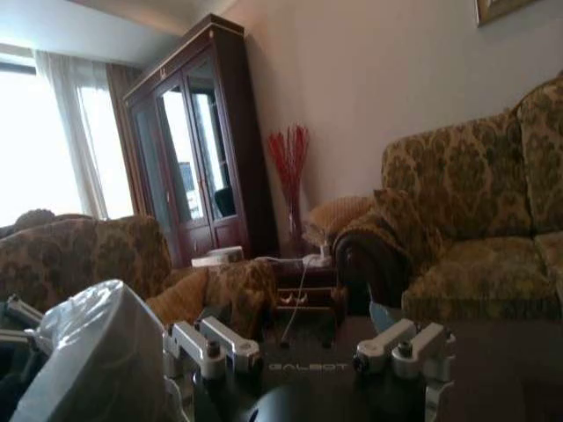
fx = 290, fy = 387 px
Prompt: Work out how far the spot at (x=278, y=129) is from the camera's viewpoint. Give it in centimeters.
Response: ~270.3 cm

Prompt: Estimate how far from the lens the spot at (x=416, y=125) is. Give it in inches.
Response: ~80.9 in

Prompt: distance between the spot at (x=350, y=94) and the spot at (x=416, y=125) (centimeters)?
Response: ~53.9 cm

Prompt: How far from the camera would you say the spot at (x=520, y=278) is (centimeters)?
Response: ~107.9 cm

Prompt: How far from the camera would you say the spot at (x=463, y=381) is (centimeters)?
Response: ~59.3 cm

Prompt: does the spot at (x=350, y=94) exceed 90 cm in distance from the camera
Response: yep

